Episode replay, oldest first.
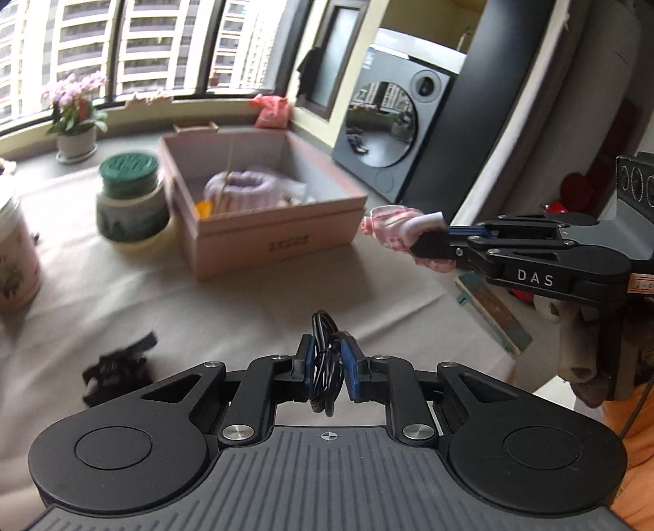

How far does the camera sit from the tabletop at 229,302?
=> Approximately 257 mm
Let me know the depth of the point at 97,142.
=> Approximately 1385 mm
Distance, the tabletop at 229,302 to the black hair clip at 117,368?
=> Approximately 116 mm
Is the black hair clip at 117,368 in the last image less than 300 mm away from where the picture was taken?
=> Yes
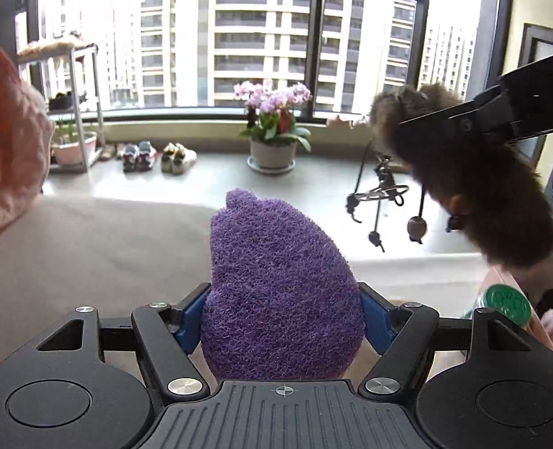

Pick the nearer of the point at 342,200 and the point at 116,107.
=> The point at 342,200
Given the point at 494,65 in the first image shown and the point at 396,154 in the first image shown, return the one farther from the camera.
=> The point at 396,154 in the first image shown
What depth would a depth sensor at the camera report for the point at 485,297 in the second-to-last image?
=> Approximately 887 mm
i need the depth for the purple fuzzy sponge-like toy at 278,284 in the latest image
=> Approximately 125 mm
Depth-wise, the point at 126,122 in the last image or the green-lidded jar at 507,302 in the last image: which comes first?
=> The green-lidded jar at 507,302 in the last image
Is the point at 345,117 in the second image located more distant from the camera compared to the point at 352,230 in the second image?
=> Yes
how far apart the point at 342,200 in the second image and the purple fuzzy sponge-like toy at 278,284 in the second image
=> Approximately 1581 mm
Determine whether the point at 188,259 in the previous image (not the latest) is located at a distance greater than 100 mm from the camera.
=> Yes
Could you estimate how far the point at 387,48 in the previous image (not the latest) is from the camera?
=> Approximately 1379 mm
